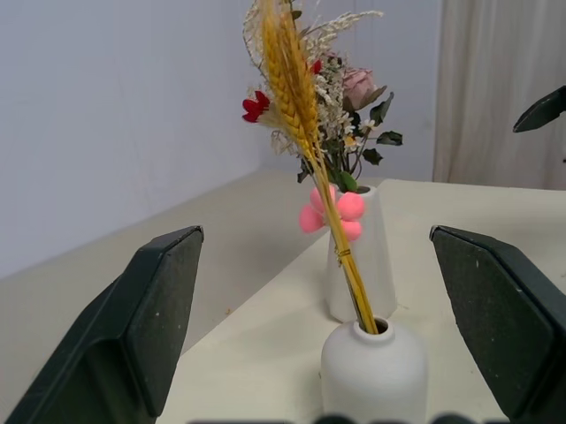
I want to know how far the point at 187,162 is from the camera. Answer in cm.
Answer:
83.1cm or so.
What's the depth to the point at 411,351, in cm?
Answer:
Estimated at 22.7cm.
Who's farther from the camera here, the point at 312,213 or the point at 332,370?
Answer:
The point at 312,213 is further.
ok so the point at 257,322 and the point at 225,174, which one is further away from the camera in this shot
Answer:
Looks like the point at 225,174.
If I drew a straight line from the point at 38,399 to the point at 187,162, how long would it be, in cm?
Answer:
They're about 81.8cm apart.
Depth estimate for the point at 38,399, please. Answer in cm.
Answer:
I'd say 5.0cm.
